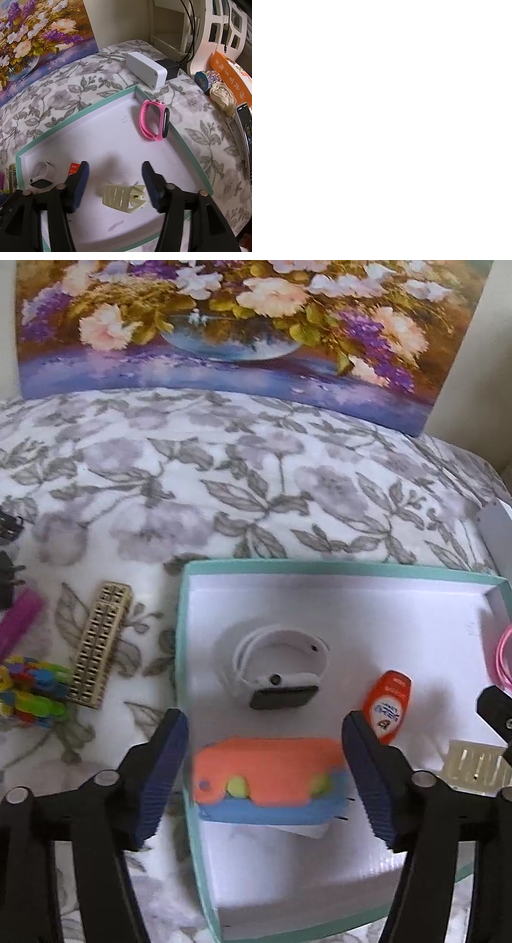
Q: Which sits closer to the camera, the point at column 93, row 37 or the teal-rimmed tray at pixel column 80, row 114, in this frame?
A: the teal-rimmed tray at pixel column 80, row 114
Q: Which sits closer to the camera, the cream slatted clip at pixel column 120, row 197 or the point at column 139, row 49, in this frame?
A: the cream slatted clip at pixel column 120, row 197
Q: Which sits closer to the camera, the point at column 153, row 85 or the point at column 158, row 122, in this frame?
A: the point at column 158, row 122
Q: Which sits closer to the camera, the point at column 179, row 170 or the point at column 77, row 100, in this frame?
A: the point at column 179, row 170
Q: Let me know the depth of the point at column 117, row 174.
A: approximately 171 mm
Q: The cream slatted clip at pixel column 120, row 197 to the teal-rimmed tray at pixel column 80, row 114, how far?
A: approximately 152 mm
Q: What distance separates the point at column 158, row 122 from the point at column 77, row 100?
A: approximately 181 mm
